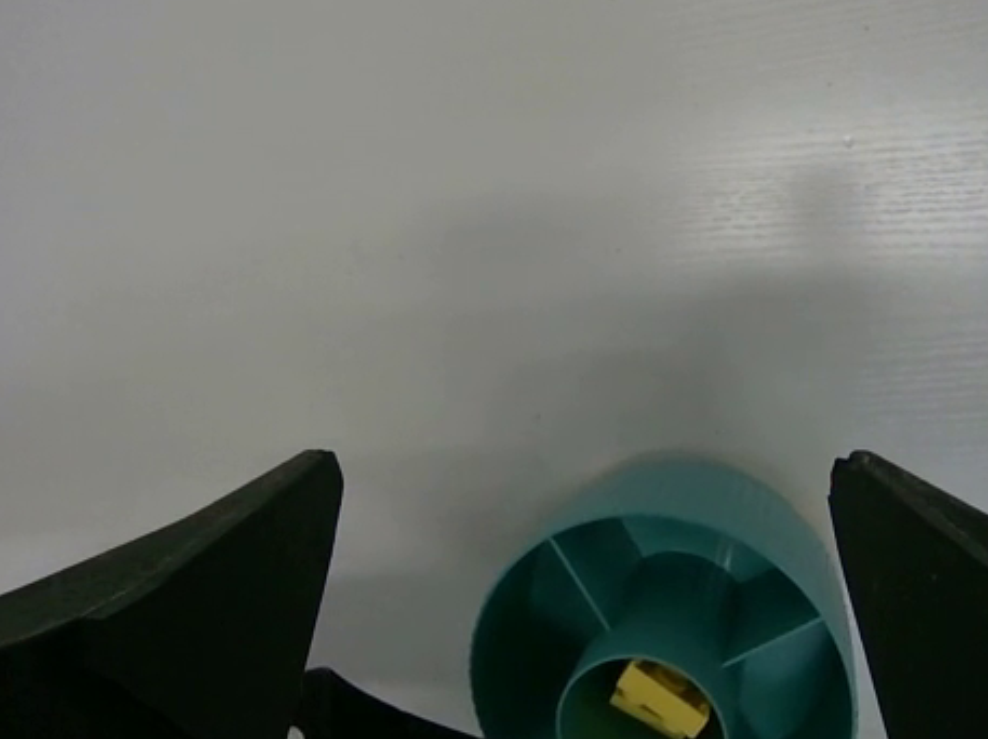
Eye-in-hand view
- If only the left half of the picture were kept, would the yellow lego near 653,690 be cropped out? Return JSON.
- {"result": "yes"}
- If a spotlight crossed the photo starting at the right edge, would it light the yellow lego near 653,690 before or after lighting the centre? Return JSON.
- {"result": "before"}
